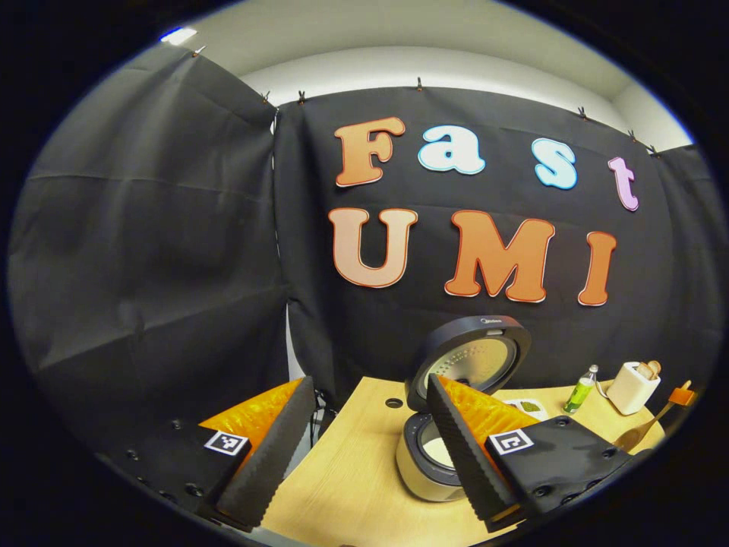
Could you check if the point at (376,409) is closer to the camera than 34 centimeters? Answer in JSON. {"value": false}
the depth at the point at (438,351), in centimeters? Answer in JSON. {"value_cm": 33.5}
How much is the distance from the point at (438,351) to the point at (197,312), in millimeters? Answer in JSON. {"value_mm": 628}
